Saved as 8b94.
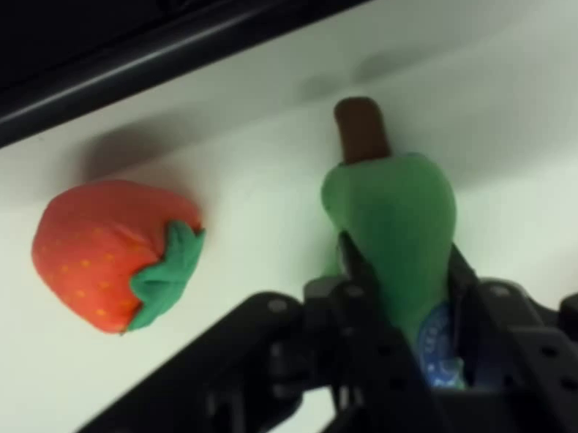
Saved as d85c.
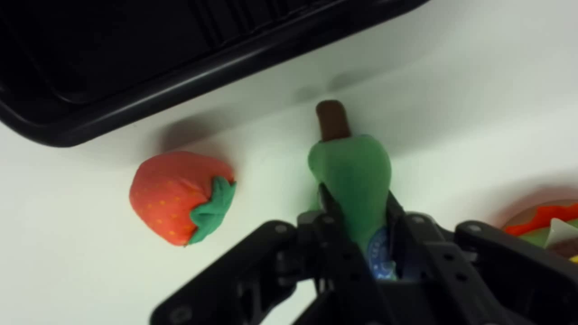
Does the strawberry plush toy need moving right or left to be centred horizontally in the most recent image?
Right.
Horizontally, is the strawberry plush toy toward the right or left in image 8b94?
Left.
